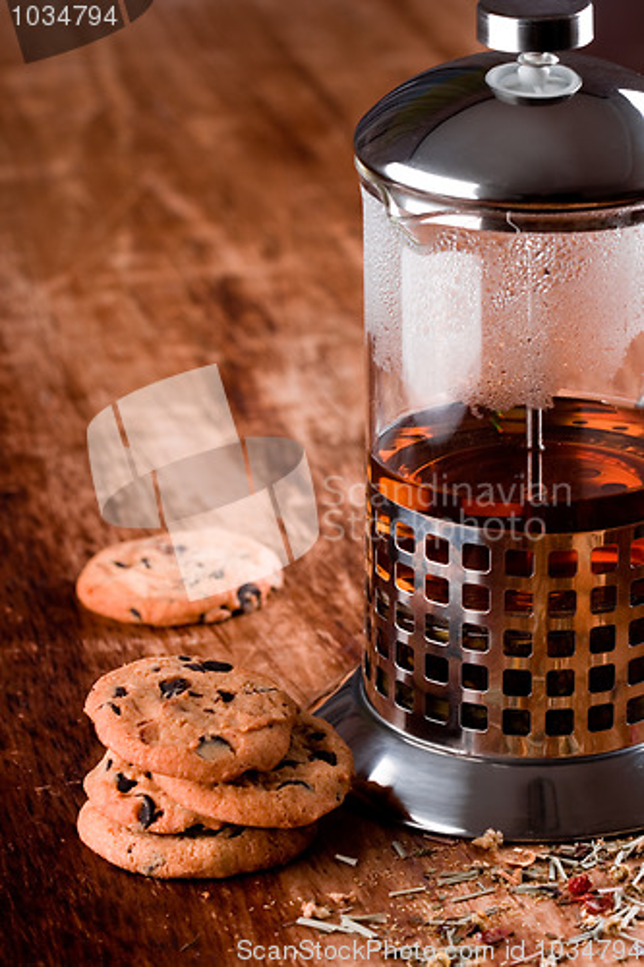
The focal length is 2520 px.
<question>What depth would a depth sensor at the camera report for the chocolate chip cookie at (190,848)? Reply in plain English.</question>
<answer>Estimated at 0.664 metres.</answer>
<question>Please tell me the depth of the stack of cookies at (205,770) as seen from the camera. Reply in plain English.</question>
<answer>Somewhere near 0.652 metres.</answer>
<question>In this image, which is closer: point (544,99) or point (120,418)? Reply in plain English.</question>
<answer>Point (544,99), it seems.</answer>
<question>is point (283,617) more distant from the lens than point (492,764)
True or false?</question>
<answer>True</answer>
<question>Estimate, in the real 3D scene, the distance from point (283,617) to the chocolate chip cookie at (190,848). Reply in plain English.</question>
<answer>I get 0.151 metres.</answer>
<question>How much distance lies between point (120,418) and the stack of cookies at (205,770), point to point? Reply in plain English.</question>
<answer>About 0.300 metres, straight-line.</answer>
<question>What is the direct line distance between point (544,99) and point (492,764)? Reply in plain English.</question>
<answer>That's roughly 0.179 metres.</answer>
